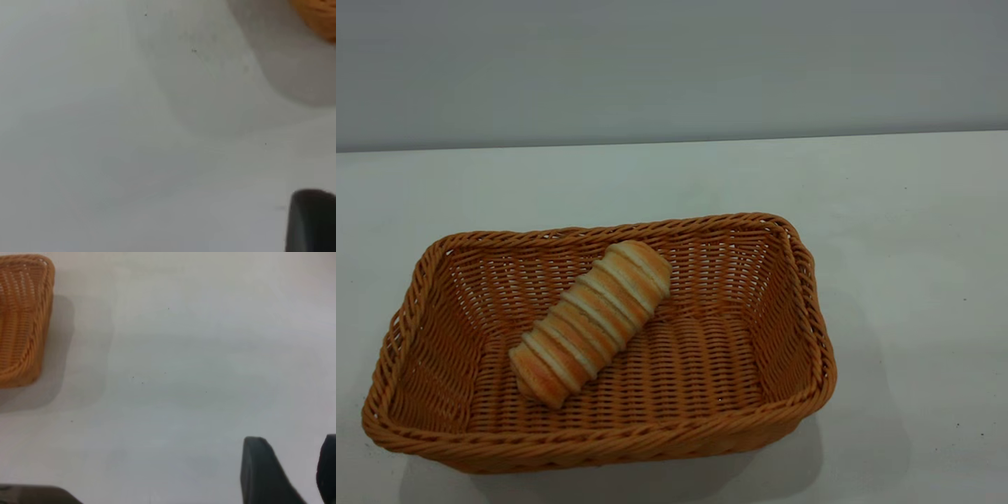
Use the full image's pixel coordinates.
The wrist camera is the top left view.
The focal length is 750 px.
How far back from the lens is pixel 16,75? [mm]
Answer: About 485 mm.
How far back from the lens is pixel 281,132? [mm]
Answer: About 463 mm.
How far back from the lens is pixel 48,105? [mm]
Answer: About 476 mm.
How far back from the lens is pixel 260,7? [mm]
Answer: About 497 mm.
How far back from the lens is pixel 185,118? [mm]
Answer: About 469 mm.
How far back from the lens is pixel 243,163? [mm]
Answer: About 456 mm.
